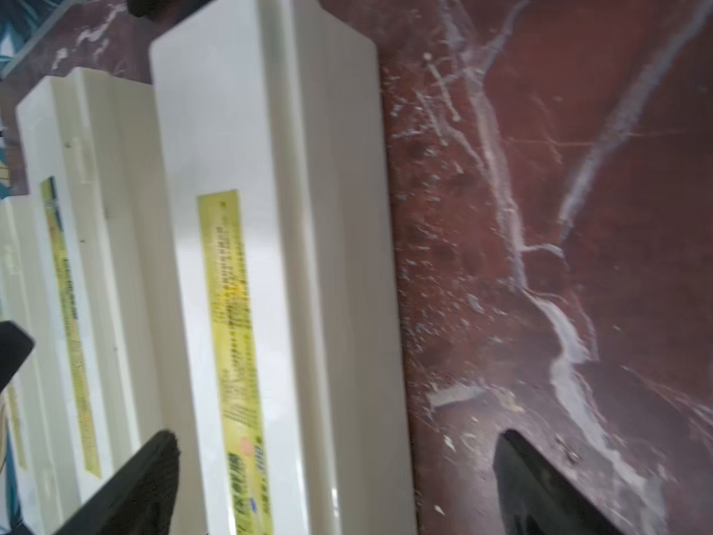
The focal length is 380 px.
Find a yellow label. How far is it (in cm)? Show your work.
Position in the image: (67, 296)
Opposite edges: (48, 178), (94, 474)
Apparent span = √((94 - 48)² + (474 - 178)²) = 300 px
True span ≈ 20.9 cm
Depth = focal length × true span / apparent span = 380 × 20.9 / 300 = 26.5 cm
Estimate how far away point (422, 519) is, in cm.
22.4
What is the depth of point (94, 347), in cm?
26.0
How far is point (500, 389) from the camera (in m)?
0.189
